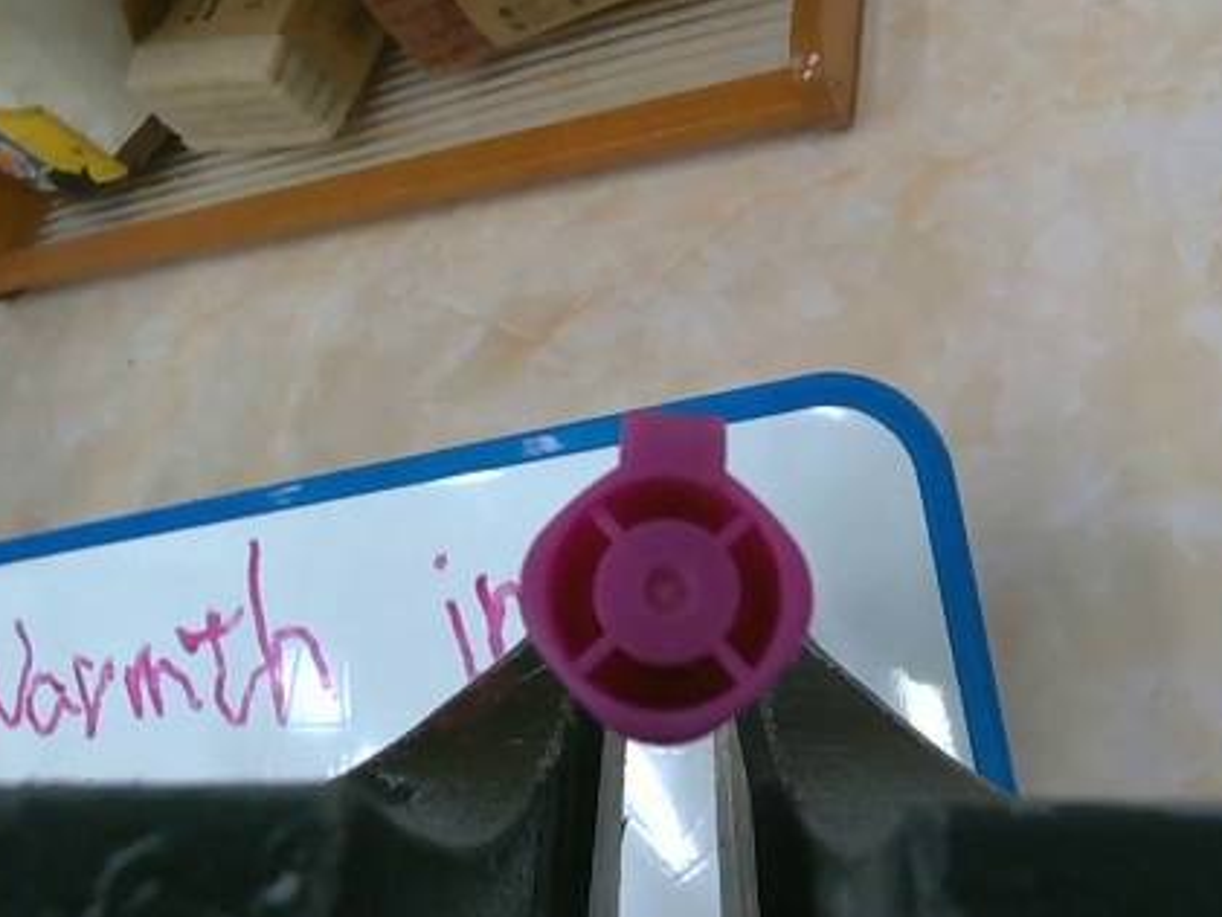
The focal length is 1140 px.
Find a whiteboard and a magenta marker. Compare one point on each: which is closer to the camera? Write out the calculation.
Whiteboard: pixel (259, 636), depth ≈ 24.6 cm
Magenta marker: pixel (666, 593), depth ≈ 6.9 cm
Compare the depths: 6.9 < 24.6
Closer to the camera: magenta marker
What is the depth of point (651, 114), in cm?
42.6
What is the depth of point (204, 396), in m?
0.504
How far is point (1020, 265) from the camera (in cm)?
35.6
